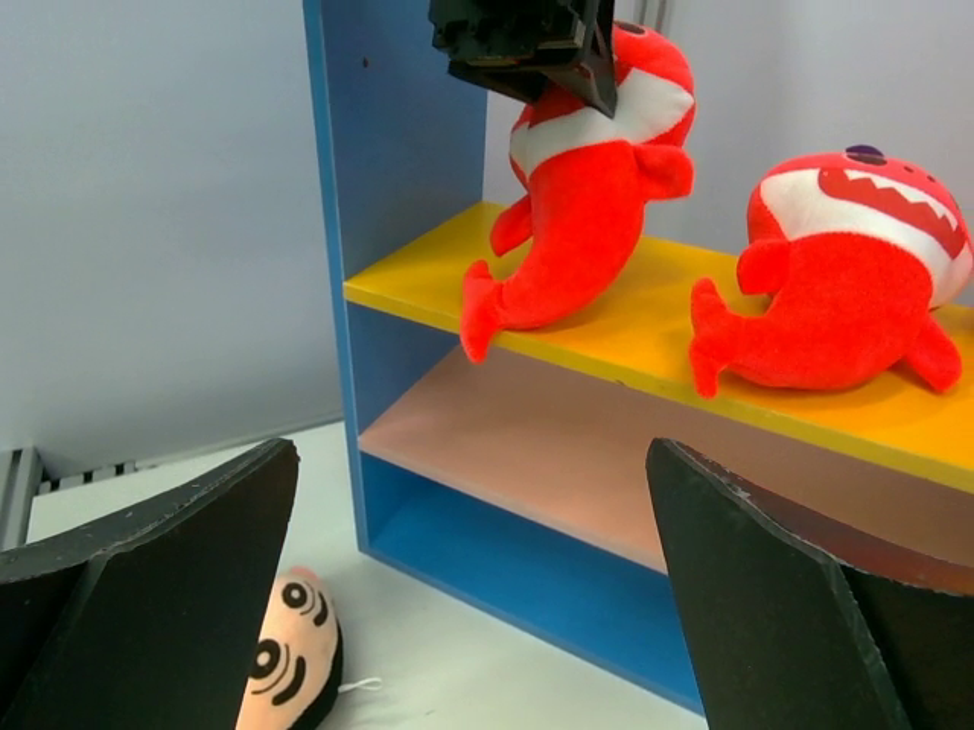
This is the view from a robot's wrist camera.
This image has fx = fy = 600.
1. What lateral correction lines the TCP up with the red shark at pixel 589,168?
Right 0.059m.
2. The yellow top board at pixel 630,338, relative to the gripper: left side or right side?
Right.
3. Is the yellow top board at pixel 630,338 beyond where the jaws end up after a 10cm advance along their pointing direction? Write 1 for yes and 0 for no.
1
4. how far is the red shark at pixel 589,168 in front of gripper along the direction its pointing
0.203m.
